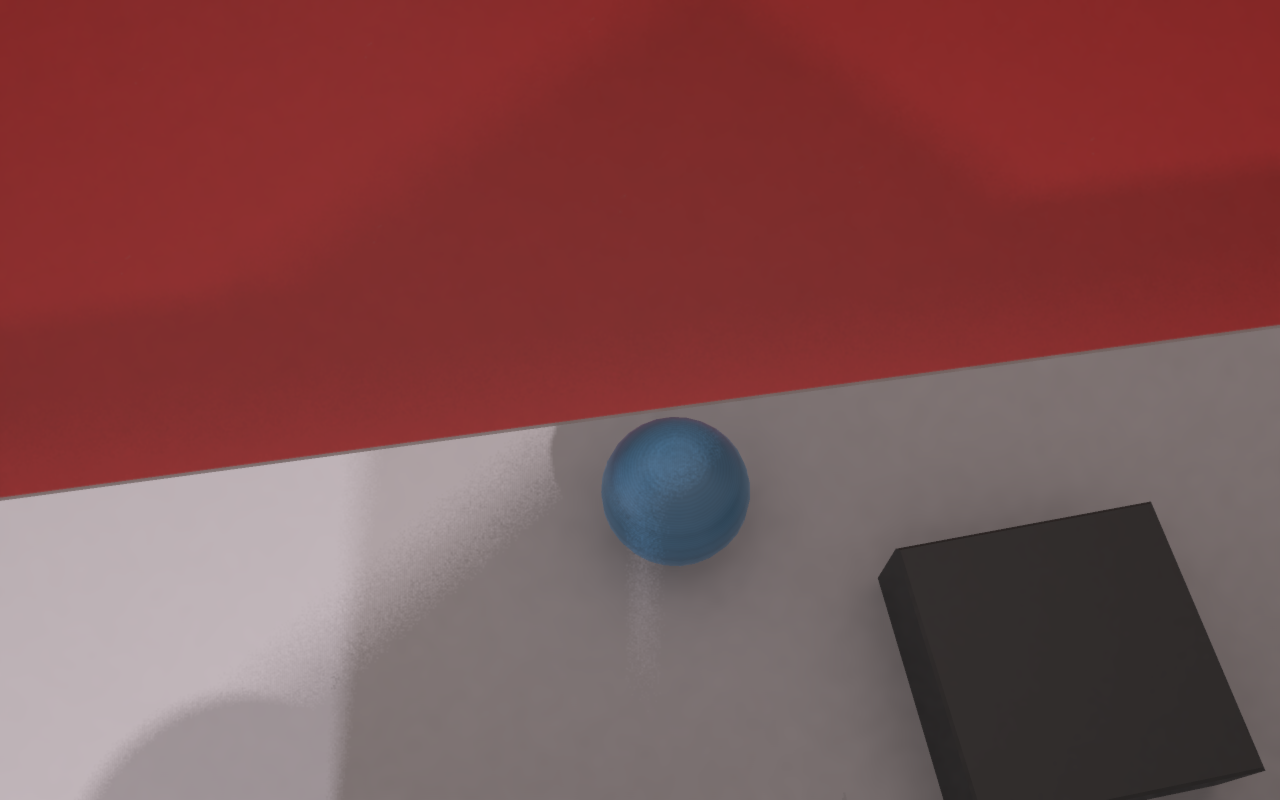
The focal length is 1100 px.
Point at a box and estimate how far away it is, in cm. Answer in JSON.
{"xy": [1064, 663], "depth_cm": 26.9}
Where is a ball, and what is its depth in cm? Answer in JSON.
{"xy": [675, 491], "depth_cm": 27.6}
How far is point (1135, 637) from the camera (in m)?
0.272
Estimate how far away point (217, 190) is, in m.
1.135
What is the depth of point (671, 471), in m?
0.277
